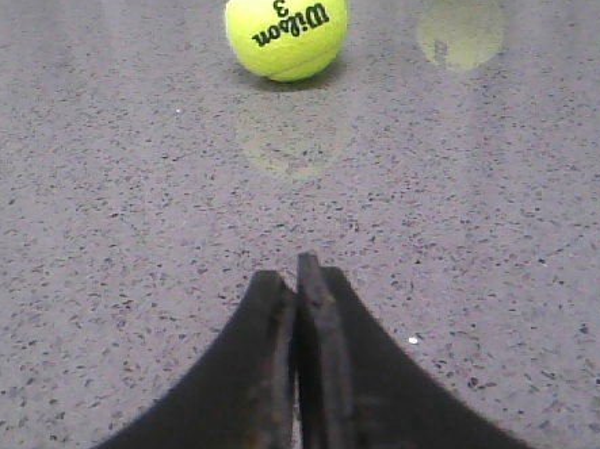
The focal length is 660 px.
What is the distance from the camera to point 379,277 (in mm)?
224

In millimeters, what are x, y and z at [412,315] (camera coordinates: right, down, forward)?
(34, 28, 208)

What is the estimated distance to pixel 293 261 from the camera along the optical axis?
234mm

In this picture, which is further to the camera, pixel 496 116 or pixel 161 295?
pixel 496 116

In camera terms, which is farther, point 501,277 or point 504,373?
point 501,277

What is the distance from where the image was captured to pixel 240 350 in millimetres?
92

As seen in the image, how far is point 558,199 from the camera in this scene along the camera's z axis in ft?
0.841

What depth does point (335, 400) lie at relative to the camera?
0.082 m

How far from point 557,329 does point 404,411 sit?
140 mm

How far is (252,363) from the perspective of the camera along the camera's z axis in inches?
3.48

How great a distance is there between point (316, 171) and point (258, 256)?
0.063 m

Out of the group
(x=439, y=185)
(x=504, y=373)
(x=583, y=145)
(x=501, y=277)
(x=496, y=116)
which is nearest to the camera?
(x=504, y=373)

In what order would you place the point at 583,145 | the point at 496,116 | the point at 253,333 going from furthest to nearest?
the point at 496,116, the point at 583,145, the point at 253,333

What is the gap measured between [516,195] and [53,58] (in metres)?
0.315

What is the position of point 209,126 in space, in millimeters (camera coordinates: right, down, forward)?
(-46, -49, 330)

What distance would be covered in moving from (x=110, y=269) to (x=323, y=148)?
0.115 metres

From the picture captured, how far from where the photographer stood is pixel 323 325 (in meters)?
0.098

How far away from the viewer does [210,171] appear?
292mm

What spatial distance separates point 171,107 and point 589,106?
213 millimetres

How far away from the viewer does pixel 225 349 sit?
9.3 centimetres

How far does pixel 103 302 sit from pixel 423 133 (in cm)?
16.5

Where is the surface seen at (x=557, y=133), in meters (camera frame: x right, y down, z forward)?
(0.117, -0.042, 0.301)

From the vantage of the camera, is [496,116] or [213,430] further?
[496,116]
